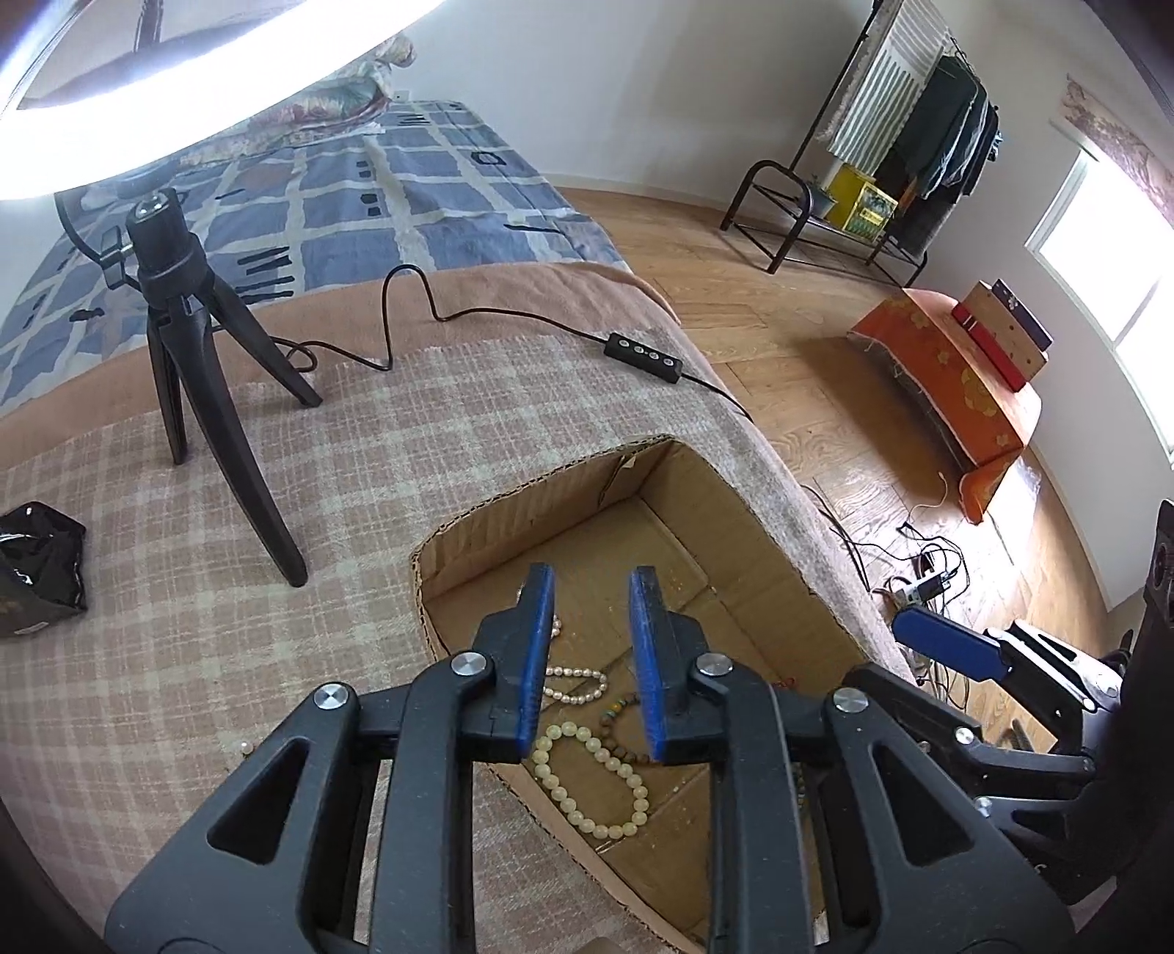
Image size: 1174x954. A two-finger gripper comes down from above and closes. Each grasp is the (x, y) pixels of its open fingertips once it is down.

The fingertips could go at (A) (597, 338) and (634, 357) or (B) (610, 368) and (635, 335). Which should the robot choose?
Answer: B

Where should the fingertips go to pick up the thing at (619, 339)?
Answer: [[656, 343], [661, 393]]

